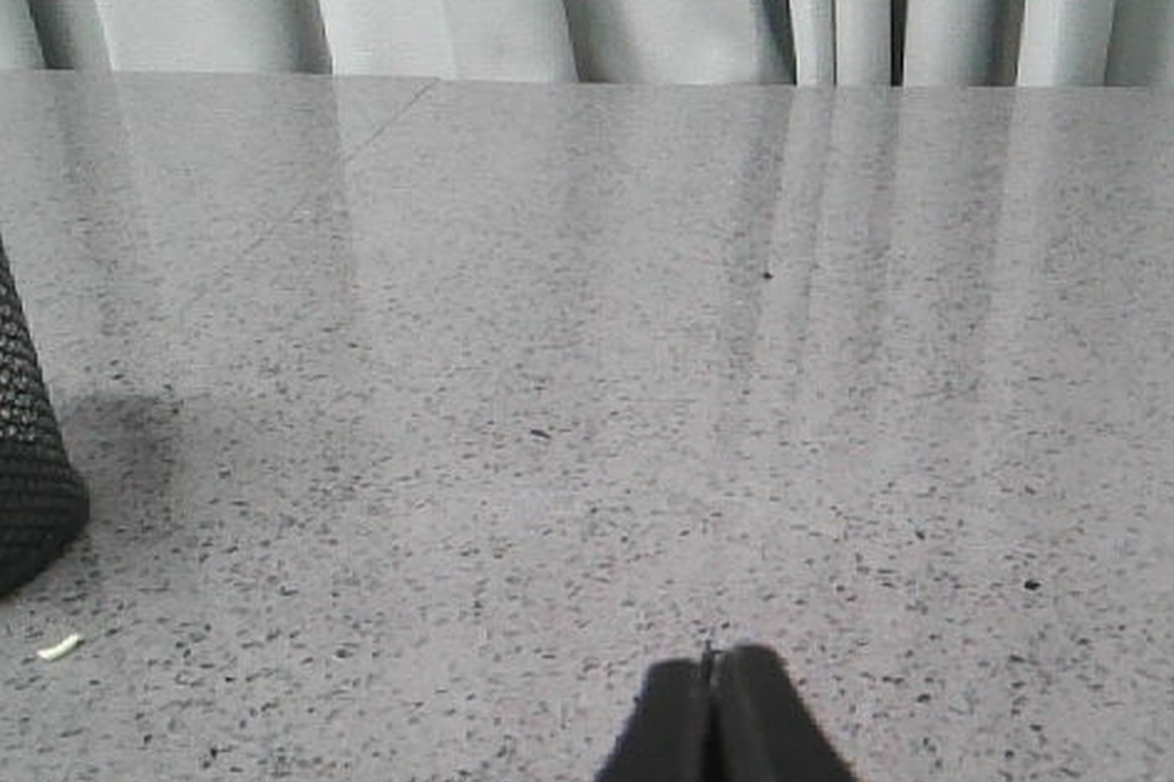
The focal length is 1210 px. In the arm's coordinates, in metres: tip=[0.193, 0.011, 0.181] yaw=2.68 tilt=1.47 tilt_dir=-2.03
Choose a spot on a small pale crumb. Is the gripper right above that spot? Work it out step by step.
Small pale crumb: pixel (63, 649)
Going straight down, the gripper lands: below the image
Offset right in the image ≈ -0.128 m
Offset up in the image ≈ 0.102 m
Image right, in the arm's axes = (cos(yaw), sin(yaw)) = (cos(2.68), sin(2.68)) = (-0.895, 0.445)
Image up, in the arm's axes = (-sin(yaw), cos(yaw)) = (-0.445, -0.895)
Move = offset right · image right + offset up · image up = -0.128 · (-0.895, 0.445) + 0.102 · (-0.445, -0.895) = (0.069, -0.148) m
Target = tip + move = (0.193, 0.011) + (0.069, -0.148) = (0.262, -0.137) m
Distance to move = √(0.069² + (-0.148)²) = 0.163 m
Lined up (within 0.02 m)? 0.163 ≥ 0.02, so no
